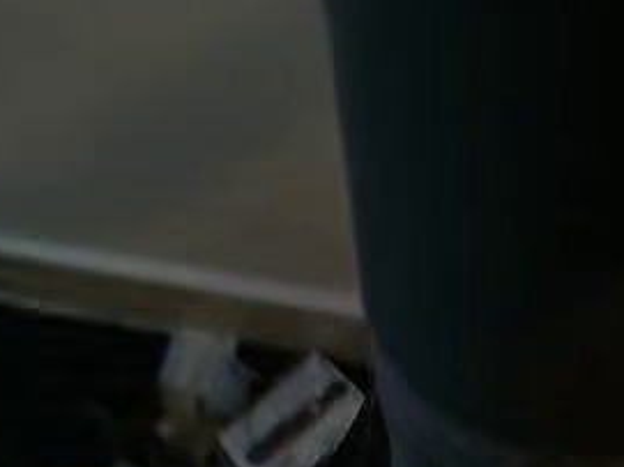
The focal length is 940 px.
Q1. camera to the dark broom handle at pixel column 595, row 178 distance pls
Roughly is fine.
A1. Depth: 4 centimeters.

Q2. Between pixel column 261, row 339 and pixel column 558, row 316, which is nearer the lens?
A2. Pixel column 558, row 316 is closer.

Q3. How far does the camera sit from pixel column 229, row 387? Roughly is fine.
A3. The depth is 84 centimeters.

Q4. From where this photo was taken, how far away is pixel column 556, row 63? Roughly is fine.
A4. It's about 4 centimeters away.

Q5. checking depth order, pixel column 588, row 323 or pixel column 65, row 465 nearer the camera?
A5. Should be pixel column 588, row 323.

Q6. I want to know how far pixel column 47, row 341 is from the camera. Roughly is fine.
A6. Around 90 centimeters.

